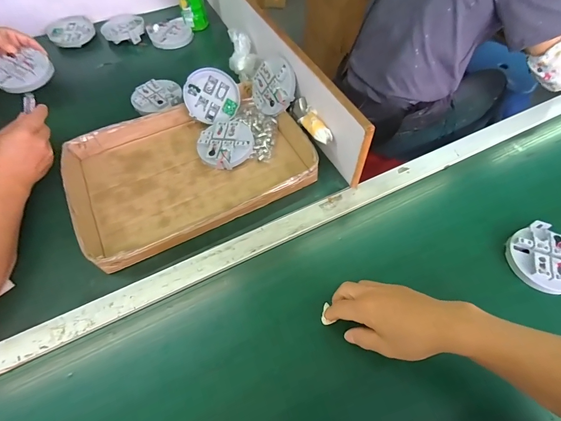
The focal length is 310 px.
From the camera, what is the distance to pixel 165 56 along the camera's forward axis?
2.596ft

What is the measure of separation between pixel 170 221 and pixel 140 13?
0.70 meters

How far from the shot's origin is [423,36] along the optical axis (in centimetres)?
65.4

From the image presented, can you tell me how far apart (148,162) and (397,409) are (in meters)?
0.57

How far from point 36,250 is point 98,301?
0.471ft

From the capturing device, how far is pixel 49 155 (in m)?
0.53

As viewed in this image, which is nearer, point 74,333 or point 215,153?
point 74,333

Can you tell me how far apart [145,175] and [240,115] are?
8.38 inches

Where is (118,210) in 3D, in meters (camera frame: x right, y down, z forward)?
(-0.267, 0.000, 0.520)

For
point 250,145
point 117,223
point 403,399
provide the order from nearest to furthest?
point 403,399 → point 117,223 → point 250,145

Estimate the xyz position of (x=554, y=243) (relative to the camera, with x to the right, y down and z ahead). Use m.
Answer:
(0.421, 0.050, 0.454)

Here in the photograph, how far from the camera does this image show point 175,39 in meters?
0.79

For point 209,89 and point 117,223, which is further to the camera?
point 209,89

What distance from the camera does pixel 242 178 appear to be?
1.812 feet

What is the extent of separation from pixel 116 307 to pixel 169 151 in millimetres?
294

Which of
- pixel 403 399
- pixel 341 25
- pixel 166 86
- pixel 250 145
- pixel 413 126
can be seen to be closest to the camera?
pixel 403 399

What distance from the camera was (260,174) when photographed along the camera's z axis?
0.56 metres

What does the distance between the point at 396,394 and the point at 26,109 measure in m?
0.72

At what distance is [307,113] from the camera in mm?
554

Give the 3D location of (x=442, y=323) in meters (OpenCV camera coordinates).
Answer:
(0.167, 0.116, 0.309)

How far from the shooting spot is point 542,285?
432mm

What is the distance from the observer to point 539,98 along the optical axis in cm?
104.9

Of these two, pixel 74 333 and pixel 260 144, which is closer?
pixel 74 333
